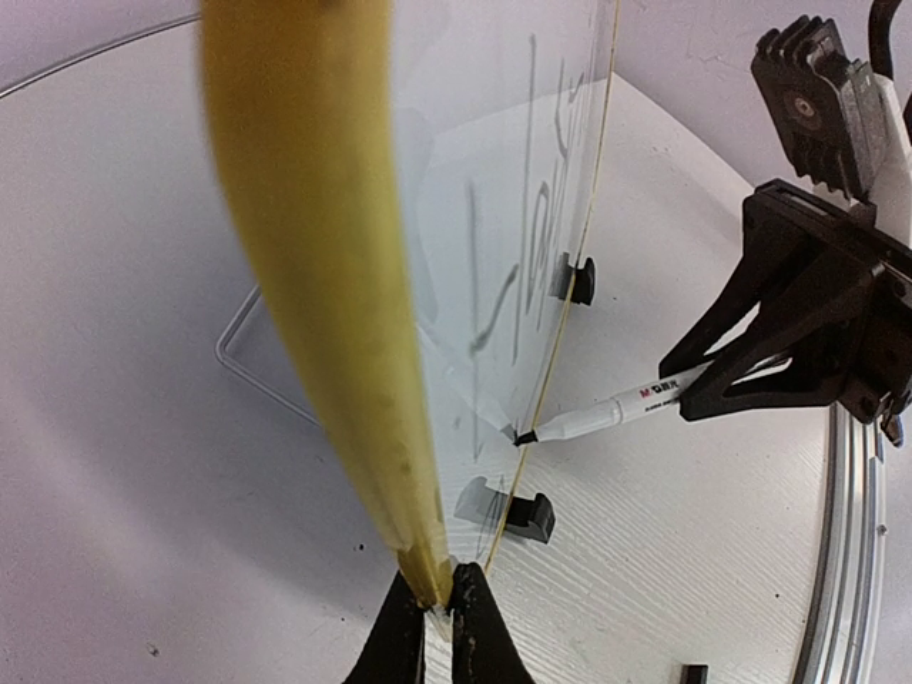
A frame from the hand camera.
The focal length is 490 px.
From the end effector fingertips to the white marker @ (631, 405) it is 8.8cm.
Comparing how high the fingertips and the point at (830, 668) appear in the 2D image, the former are higher.
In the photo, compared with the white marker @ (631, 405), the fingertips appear lower.
